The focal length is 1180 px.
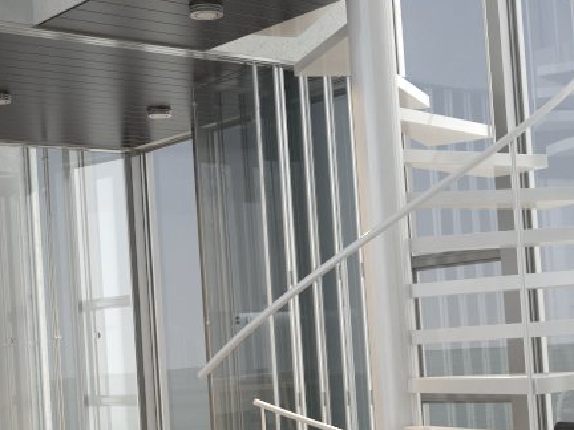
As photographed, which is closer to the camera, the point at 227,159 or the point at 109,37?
the point at 109,37

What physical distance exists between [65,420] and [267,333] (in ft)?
8.88

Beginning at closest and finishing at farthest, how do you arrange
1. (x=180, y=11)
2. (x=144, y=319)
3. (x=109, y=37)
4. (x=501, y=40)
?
(x=180, y=11) → (x=109, y=37) → (x=501, y=40) → (x=144, y=319)

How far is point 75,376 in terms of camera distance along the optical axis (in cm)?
847

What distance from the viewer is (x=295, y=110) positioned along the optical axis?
21.5ft

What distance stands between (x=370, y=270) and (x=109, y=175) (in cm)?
427

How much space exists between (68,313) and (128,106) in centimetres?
183

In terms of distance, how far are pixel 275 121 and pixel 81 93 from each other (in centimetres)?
126

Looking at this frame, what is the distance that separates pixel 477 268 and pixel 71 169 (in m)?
3.48

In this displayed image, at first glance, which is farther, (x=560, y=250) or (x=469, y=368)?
(x=469, y=368)

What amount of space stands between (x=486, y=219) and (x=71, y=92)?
2.48 meters

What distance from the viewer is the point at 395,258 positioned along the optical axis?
4.96 m

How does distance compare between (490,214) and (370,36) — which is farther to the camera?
(490,214)

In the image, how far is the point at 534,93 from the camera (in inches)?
242

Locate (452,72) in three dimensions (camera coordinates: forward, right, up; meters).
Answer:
(6.60, 0.93, 0.80)

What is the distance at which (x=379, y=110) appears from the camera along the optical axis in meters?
5.03

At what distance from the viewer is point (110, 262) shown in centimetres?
881

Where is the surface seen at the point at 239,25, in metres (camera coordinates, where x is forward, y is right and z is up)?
(5.68, -0.22, 0.89)

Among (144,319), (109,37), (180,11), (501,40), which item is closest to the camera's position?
(180,11)

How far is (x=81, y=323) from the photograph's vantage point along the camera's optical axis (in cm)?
857

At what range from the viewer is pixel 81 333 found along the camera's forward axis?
8.56 m

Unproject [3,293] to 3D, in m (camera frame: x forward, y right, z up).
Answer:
(8.25, -1.92, -0.54)

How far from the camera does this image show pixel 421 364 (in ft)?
22.1
